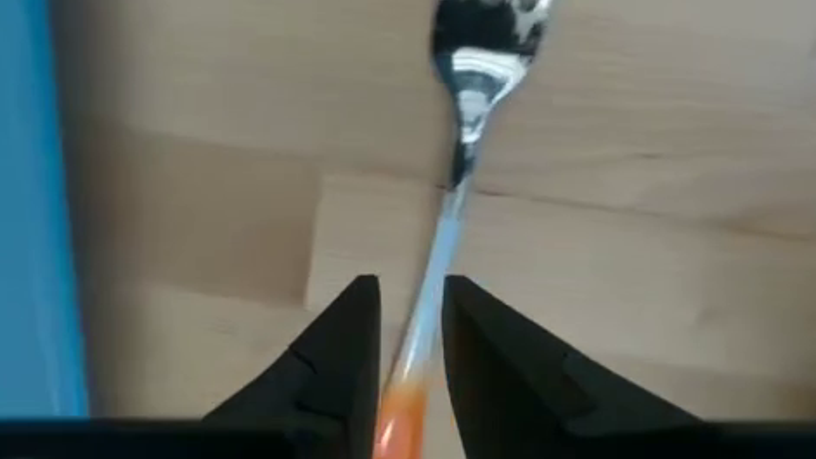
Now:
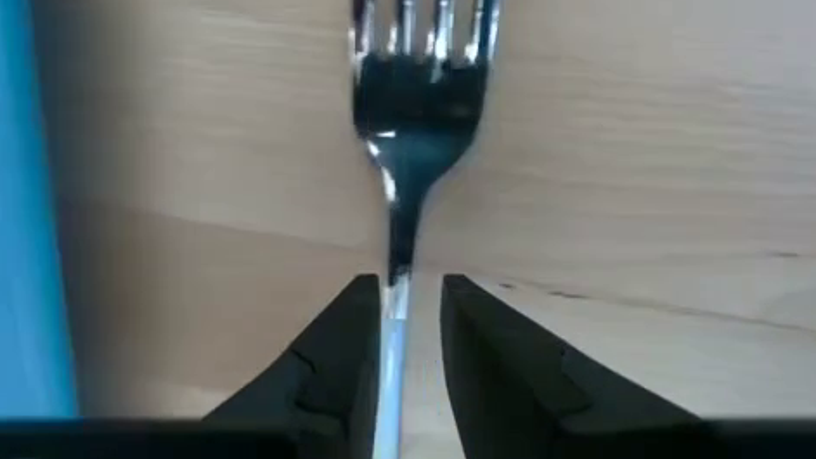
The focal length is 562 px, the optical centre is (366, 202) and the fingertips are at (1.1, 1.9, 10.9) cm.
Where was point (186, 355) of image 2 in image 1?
[166, 257]
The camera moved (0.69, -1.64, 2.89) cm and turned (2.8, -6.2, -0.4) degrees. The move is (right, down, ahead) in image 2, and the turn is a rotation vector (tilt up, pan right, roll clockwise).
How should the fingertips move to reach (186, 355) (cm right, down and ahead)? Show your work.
Same point in image 1: (166, 257)
Lens distortion: small
Without the rotation = (166, 257) rotated by (-2.8, 6.2, 0.4) degrees = (231, 282)
Disparity in y = 282 - 355 = -73 px
Pixels from centre = 282 - 202 = 80 px
Depth = (focal length * move down - pixels from centre * move ahead) / disparity = (562 * (-1.64) - 80 * 2.89) / (-73) = (-921.68 - 231.2) / (-73) = -1152.88 / (-73) = 15.8 cm
Right of the camera = (x - centre x) * depth / focal length = (186 - 366) * 15.8 / 562 = -5.1 cm
Down from the camera = (y - centre y) * depth / focal length = (355 - 202) * 15.8 / 562 = 4.3 cm
Offset = (right, down, depth) - fingertips = (-5.1, 4.3, 15.8) - (1.1, 1.9, 10.9) = (-6.2, 2.4, 4.9) cm
If I closed now, would that point be between the fingertips? no
